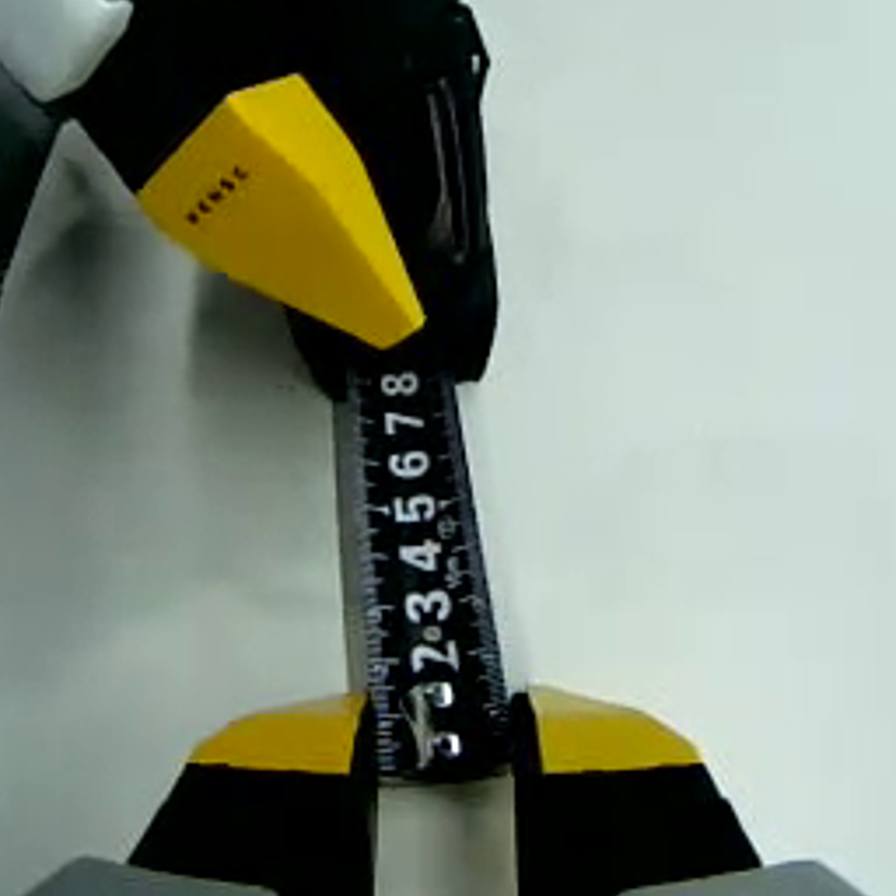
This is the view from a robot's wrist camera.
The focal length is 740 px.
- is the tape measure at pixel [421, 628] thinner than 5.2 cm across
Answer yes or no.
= Yes.
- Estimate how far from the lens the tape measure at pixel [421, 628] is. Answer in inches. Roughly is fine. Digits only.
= 5
